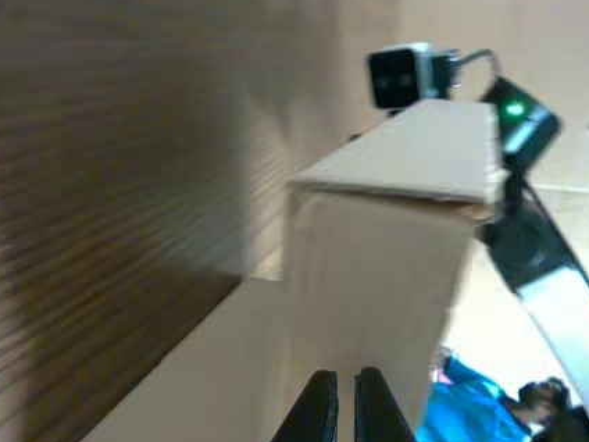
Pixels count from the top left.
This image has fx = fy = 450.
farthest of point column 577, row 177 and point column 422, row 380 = Point column 577, row 177
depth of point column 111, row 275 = 21.5 centimetres
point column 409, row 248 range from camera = 10.1 centimetres
